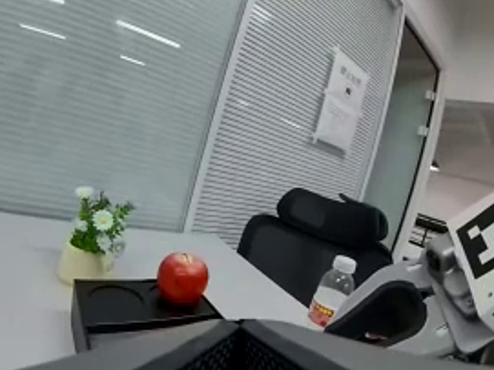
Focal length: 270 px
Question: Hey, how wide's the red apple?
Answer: 74mm.

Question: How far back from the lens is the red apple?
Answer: 389mm.

